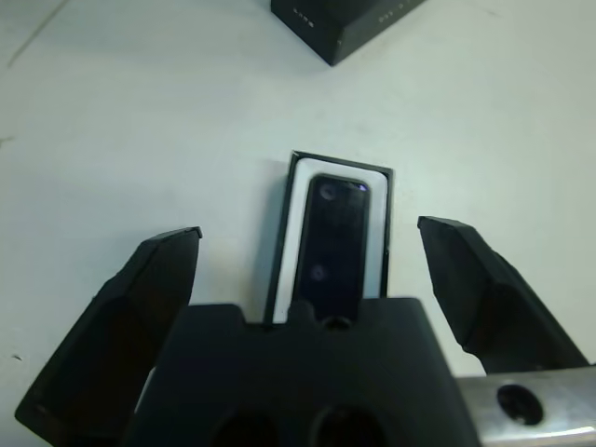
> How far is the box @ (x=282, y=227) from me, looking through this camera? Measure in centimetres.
11 centimetres
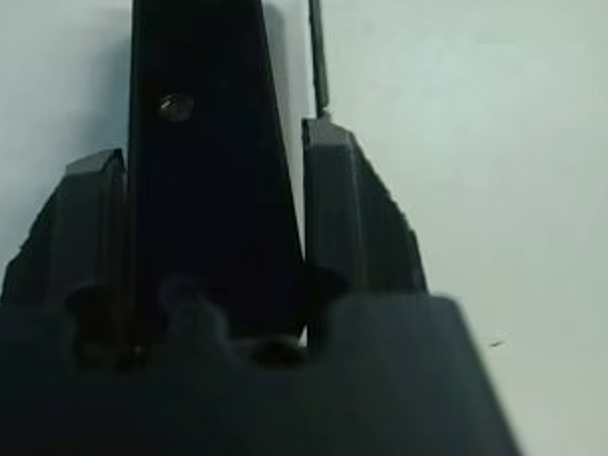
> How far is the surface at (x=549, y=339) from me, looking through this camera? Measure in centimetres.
16 centimetres
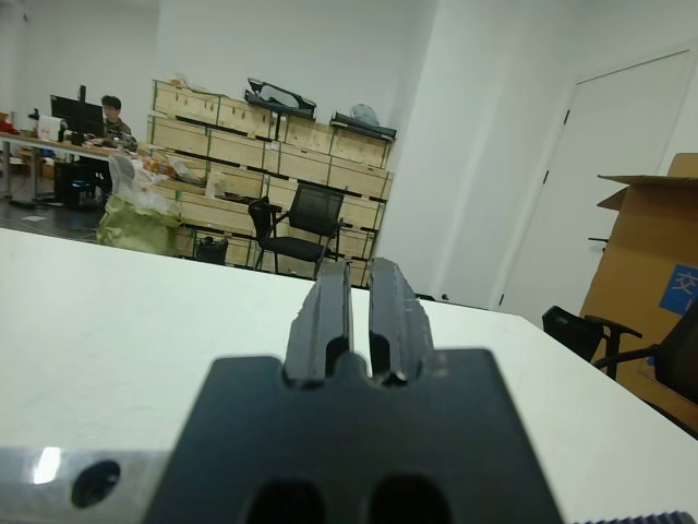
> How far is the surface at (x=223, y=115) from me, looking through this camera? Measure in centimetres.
245 centimetres
